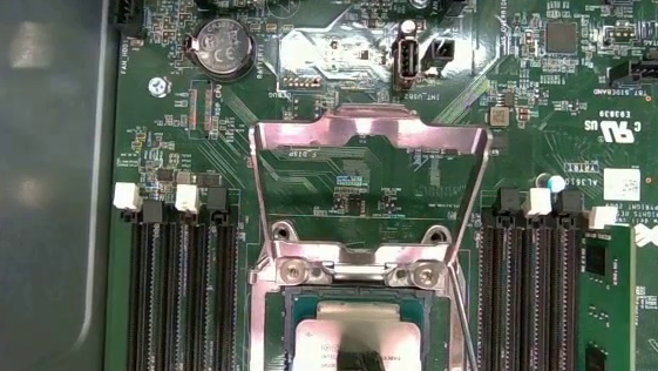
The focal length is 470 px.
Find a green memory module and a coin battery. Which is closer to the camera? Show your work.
Green memory module: pixel (608, 336), depth: about 14.3 cm
Coin battery: pixel (223, 46), depth: about 16.5 cm
Compare the depths: 14.3 < 16.5
Closer to the camera: green memory module
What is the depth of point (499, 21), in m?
0.170
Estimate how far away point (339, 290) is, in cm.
16.1
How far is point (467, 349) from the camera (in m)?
0.163
